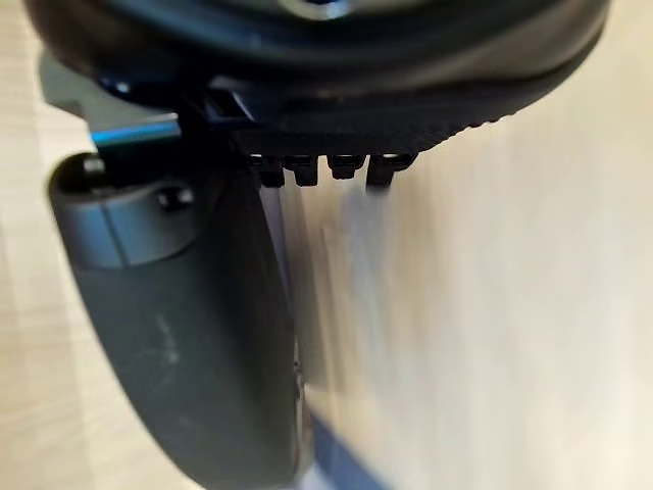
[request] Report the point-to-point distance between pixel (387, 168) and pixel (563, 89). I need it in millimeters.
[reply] 62 mm.
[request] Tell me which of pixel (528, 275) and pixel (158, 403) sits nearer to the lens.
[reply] Pixel (158, 403).
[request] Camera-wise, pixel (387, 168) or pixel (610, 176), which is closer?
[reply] Pixel (610, 176).
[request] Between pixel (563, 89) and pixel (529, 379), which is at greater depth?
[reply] Pixel (529, 379).
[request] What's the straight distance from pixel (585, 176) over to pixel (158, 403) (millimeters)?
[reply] 134 mm.
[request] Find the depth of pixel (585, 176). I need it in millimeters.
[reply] 97 mm.
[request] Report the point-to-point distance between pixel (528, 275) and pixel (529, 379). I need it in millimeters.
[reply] 42 mm.
